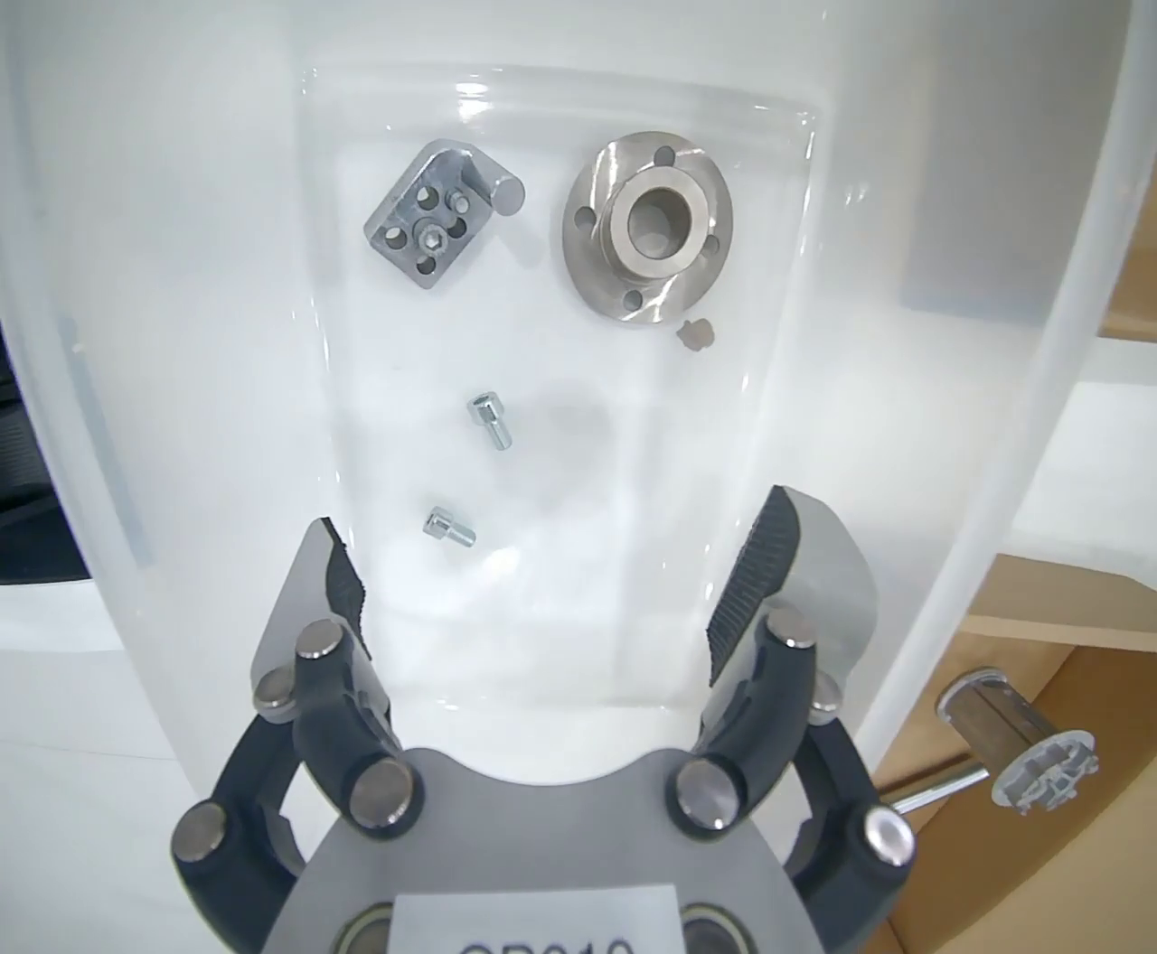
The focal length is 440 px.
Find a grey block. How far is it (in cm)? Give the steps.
Position in the image: (442, 211)
Opposite edges: (398, 267), (488, 157)
Apparent size = sqrt((488 - 398)**2 + (267 - 157)**2) = 142 px
True size ~ 4.6 cm
Distance from the camera = focal length * true size / apparent size = 440 * 4.6 / 142 = 14.3 cm
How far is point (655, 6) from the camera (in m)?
0.12
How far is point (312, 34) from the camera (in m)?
0.12
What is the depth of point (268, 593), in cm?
20.4
